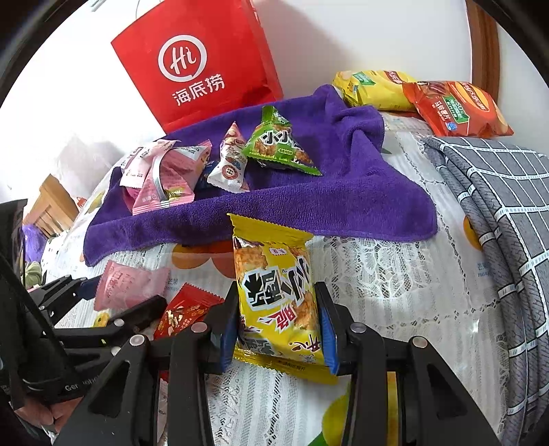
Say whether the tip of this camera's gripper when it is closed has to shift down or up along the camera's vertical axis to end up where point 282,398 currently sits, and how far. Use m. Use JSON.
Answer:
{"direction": "down", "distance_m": 0.055}

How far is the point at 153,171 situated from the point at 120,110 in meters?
0.460

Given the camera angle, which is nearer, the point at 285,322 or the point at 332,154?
the point at 285,322

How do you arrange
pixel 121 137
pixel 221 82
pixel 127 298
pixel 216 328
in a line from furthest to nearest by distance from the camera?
1. pixel 121 137
2. pixel 221 82
3. pixel 127 298
4. pixel 216 328

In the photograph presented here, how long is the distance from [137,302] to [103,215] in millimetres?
168

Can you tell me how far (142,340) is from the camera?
0.208 feet

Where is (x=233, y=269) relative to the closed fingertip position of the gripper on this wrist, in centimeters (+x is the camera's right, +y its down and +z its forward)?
(-3.4, -1.0, 2.1)

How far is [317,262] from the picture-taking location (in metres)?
0.139

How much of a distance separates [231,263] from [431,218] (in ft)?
0.505

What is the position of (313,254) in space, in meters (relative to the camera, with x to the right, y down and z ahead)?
(0.023, 0.014, 0.142)

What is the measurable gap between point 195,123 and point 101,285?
277mm

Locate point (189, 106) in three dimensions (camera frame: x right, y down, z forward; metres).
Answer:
(-0.152, -0.217, 0.290)

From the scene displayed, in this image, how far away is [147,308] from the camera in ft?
0.406

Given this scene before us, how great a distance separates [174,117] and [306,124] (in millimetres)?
242

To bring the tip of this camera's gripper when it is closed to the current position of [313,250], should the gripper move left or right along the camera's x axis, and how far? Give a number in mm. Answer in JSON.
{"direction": "right", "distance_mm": 23}

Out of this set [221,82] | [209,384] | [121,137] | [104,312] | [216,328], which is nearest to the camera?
[216,328]

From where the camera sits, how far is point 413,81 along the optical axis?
23.6cm

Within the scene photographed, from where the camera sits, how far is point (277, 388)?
9.5 centimetres

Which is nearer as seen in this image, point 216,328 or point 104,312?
point 216,328

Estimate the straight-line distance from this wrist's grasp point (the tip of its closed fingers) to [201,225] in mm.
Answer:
80

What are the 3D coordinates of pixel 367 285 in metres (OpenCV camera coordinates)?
(0.055, 0.032, 0.121)

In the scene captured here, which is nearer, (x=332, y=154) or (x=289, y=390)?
(x=289, y=390)

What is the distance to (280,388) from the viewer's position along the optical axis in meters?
0.095

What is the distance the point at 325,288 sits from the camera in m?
0.108

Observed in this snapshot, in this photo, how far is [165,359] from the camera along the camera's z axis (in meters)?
0.064

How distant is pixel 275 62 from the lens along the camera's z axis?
1.028 feet

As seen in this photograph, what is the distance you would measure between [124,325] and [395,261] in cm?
18.1
